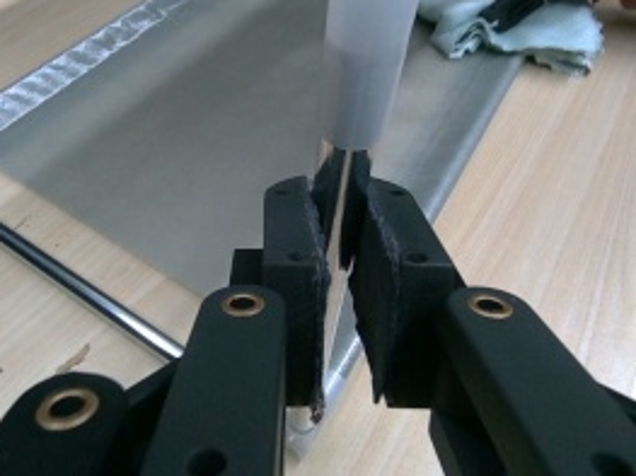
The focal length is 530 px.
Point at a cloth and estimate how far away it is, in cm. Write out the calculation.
Pixel: (557, 35)
Opposite edges: (437, 29), (601, 41)
Size in the image = sqrt((601 - 437)**2 + (41 - 29)**2) = 164 px
Actual size ~ 11.0 cm
Distance = focal length * actual size / size in the image = 530 * 11.0 / 164 = 35.5 cm
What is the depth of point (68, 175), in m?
0.300
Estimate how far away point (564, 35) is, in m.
0.362
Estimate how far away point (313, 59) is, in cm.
37.4
